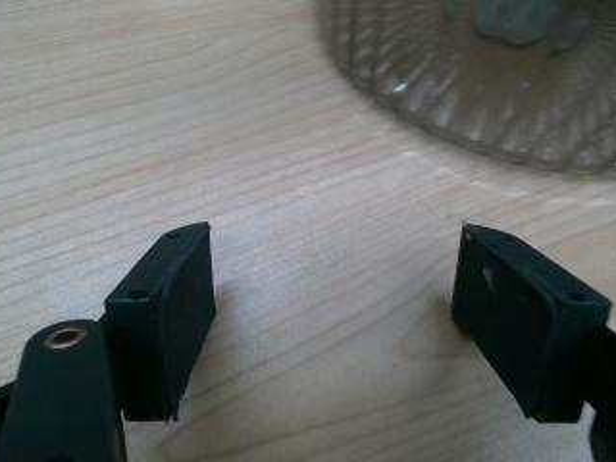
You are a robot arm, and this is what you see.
Q1. What's the depth to the point at (x=122, y=141)?
A1. 0.132 m

Q2. Taking 0.09 m as the threshold, is the point at (x=543, y=178) beyond it from the camera? Return a boolean.
A2. True

Q3. What's the range from the camera to the point at (x=539, y=231)?
A3. 0.119 m

Q4. Could you check which is nearer to the camera, the point at (x=307, y=389) or the point at (x=253, y=218)?
A4. The point at (x=307, y=389)

Q5. Work out how far the point at (x=380, y=437) is from the camera's viewpoint.
A5. 0.091 m

Q6. In the actual world, the point at (x=307, y=389) is how far from the point at (x=380, y=437)?
A6. 0.019 m

Q7. Measure the point at (x=539, y=231) to the point at (x=253, y=218), straight line.
A7. 0.081 m

